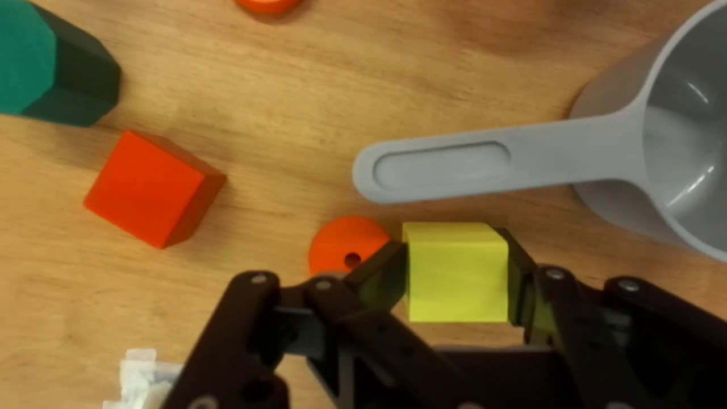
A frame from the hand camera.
The real-world distance between the yellow block located at (459, 281) and the point at (632, 330) is approximately 2.1 inches.
The camera is separated from the point at (632, 330) by 4.5 inches.
Compared with the yellow block located at (459, 281), the point at (134, 116) is farther from the lens by 0.9 inches.
Measured from the camera, the farther of the point at (325, 119) and the point at (521, 149) is the point at (325, 119).
From the lens, the point at (18, 101) is about 5.3 inches away.
The estimated depth of the point at (619, 270) from the camera is 7.4 inches.
